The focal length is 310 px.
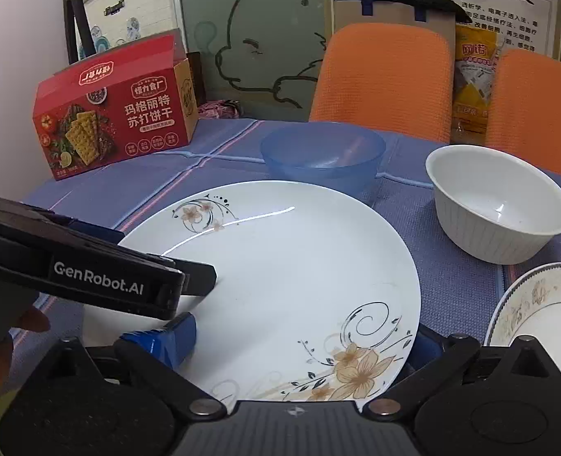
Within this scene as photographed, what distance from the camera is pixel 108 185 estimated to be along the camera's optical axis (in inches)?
12.53

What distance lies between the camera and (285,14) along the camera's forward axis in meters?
1.114

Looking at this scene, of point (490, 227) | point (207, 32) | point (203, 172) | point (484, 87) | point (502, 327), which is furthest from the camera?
point (207, 32)

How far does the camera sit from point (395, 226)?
20.9cm

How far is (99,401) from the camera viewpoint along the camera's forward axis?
0.050 meters

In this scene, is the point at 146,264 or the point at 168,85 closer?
the point at 146,264

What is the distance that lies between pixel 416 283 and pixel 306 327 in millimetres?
60

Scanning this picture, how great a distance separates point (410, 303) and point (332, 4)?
43.39 inches

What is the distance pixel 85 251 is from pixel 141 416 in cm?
5.9

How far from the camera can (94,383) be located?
5.6cm

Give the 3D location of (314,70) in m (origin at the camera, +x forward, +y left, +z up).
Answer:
(1.235, -0.144, 0.706)

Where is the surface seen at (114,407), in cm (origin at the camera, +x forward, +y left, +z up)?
(4.9, 3.6, -3.7)

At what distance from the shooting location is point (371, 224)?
154mm

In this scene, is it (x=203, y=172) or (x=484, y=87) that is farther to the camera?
(x=484, y=87)

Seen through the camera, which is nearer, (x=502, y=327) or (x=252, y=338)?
(x=502, y=327)

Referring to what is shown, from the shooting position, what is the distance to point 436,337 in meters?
0.090

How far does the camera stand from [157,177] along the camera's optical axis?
1.034 feet

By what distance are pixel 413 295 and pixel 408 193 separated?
0.489 ft

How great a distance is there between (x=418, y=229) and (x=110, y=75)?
390 mm

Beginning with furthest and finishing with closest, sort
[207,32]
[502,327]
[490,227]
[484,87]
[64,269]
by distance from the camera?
[207,32] → [484,87] → [490,227] → [502,327] → [64,269]

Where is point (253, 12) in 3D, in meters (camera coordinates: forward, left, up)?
(1.160, 0.143, 1.002)

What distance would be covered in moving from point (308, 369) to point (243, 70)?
151.7 cm

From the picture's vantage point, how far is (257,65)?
1.323 meters
